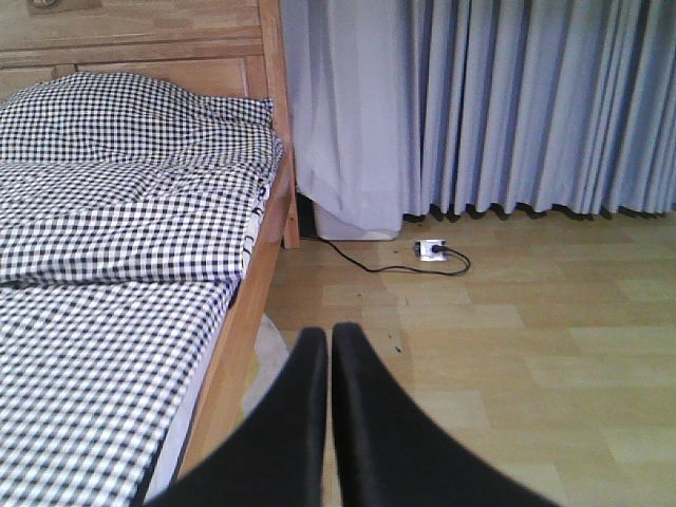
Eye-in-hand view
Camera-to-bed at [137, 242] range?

roughly 1.00 m

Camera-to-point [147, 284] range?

roughly 0.98 m

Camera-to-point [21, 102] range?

roughly 1.62 m

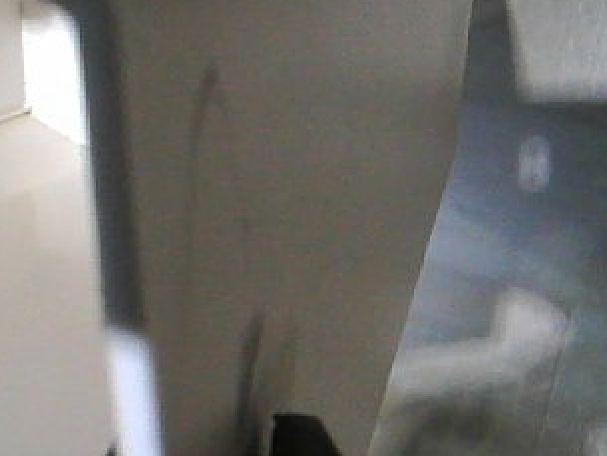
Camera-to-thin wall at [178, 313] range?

roughly 0.09 m

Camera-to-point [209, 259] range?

roughly 0.09 m

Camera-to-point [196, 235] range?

roughly 0.09 m

